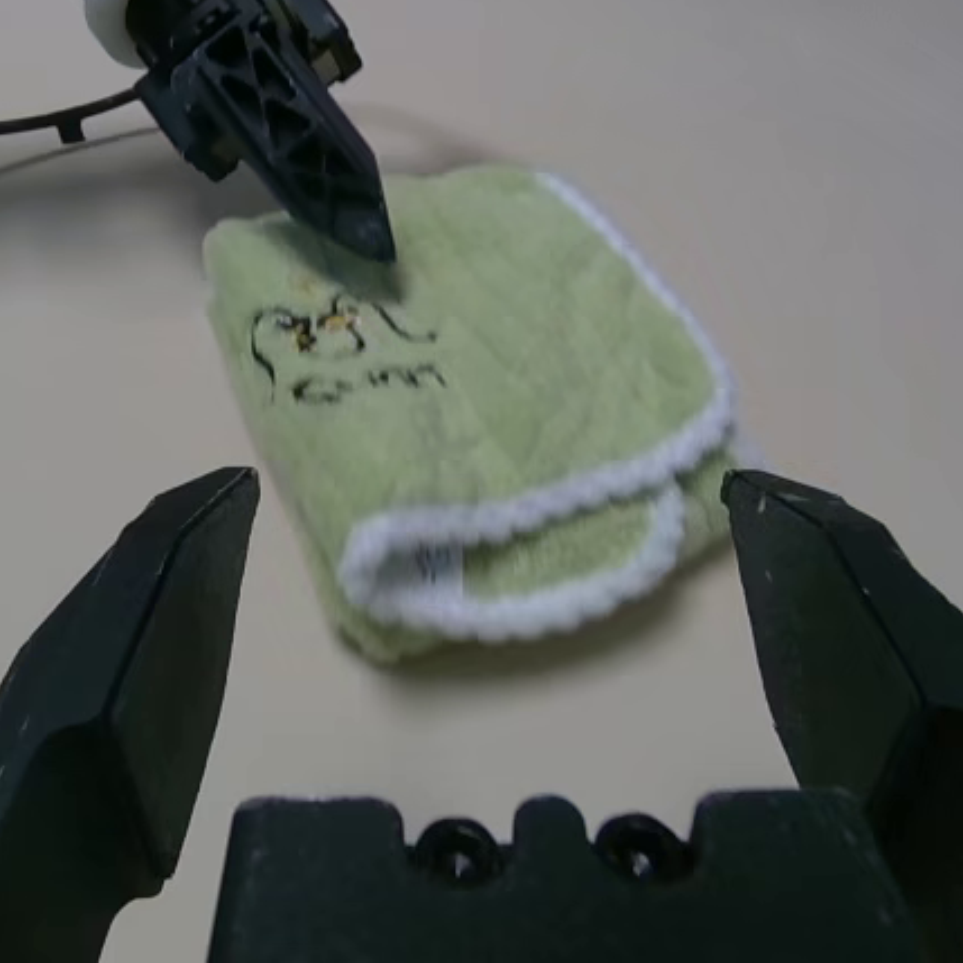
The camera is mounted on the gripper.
The cloth measures 14.3 cm across.
